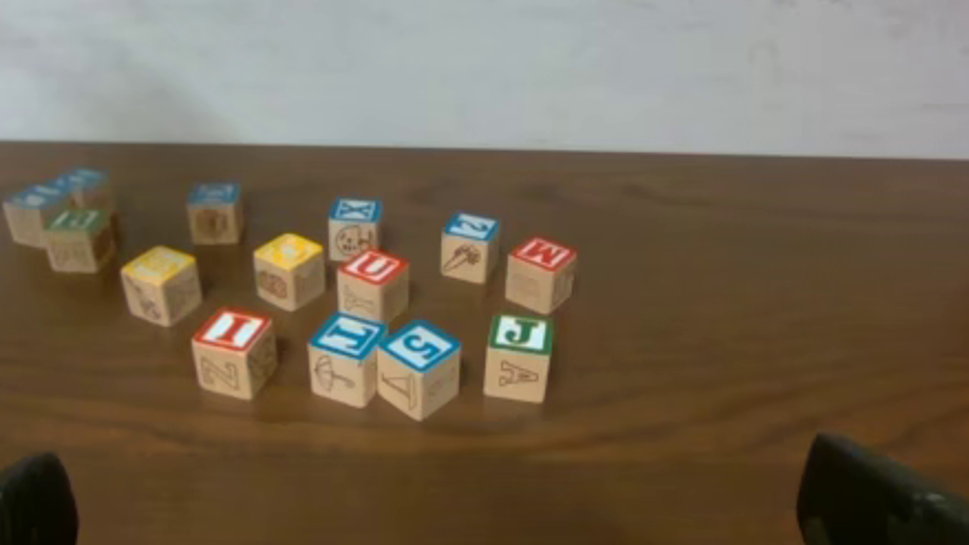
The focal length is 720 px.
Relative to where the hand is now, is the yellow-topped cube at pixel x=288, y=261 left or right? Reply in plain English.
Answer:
With respect to the fingers, the yellow-topped cube at pixel x=288, y=261 is located on the left.
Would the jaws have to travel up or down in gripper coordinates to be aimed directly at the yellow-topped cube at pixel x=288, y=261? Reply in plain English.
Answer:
For pointing at the yellow-topped cube at pixel x=288, y=261, the required vertical shift in gripper coordinates is down.
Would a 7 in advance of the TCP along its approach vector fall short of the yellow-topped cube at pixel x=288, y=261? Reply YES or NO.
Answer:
YES
